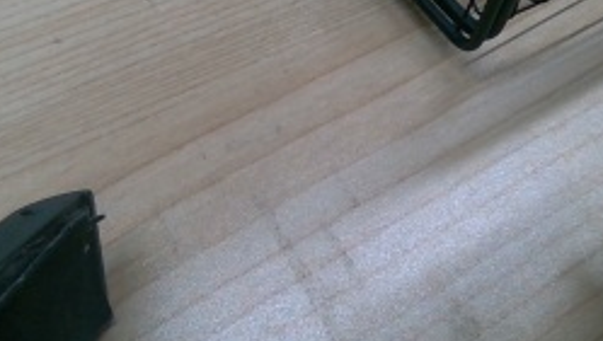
pixel <248, 214> distance to camera: 4 in
more remote of pixel <301, 298> and pixel <497, 64>: pixel <497, 64>
true distance pixel <248, 214> to pixel <509, 337>: 2 in
line length pixel <340, 192> to pixel <497, 64>: 2 in
deeper object, pixel <221, 320> vs pixel <434, 78>: pixel <434, 78>
range to pixel <340, 192>: 4 in
measured depth of pixel <509, 337>: 4 in
